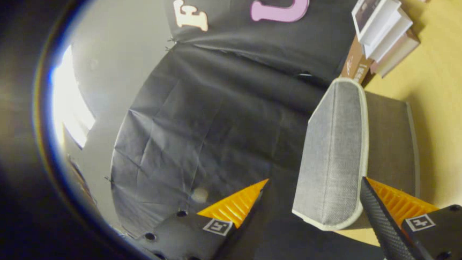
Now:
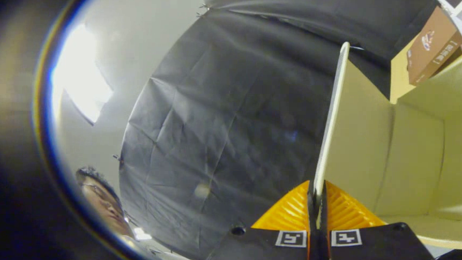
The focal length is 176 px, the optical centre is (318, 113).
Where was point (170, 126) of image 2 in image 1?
[150, 153]
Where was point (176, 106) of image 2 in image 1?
[154, 135]
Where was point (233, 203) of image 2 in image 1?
hidden
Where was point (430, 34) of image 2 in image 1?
[350, 59]
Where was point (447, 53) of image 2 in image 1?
[360, 75]
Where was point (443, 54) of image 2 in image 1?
[357, 77]
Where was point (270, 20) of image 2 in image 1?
[229, 55]
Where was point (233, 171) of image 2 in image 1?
[206, 190]
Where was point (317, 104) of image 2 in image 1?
[270, 129]
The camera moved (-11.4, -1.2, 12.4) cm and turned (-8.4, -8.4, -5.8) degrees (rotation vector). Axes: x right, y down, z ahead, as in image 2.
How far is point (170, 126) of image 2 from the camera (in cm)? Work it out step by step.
In image 1: (150, 153)
Lens distortion: too large to triangulate
Depth by eye ≈ 65.9 cm
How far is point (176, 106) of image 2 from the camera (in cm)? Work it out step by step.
In image 1: (154, 135)
Lens distortion: too large to triangulate
Depth by eye ≈ 70.1 cm
